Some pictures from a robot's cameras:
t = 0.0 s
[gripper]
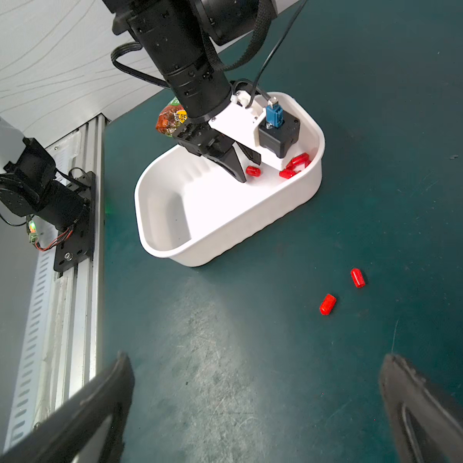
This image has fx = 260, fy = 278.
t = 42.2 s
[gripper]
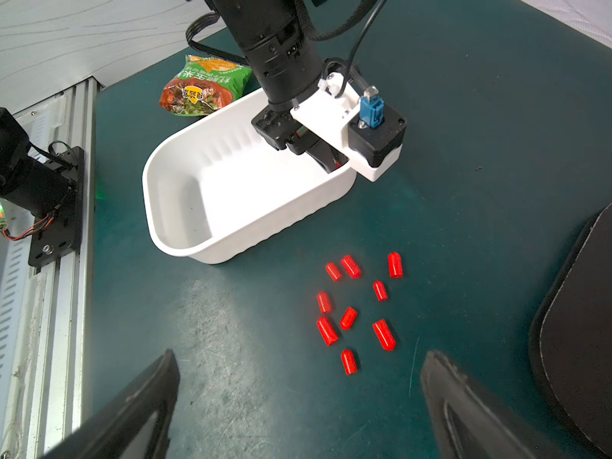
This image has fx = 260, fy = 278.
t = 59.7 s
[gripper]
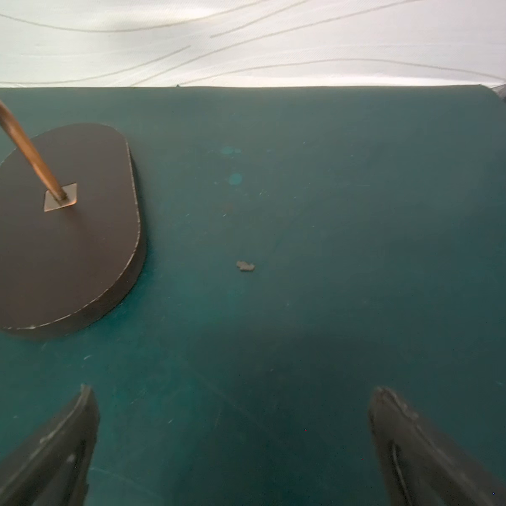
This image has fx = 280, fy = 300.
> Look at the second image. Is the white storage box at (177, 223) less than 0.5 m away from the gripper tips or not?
yes
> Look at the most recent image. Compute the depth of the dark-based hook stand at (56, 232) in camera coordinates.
approx. 0.221 m
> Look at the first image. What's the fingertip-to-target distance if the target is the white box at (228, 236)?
approx. 0.228 m
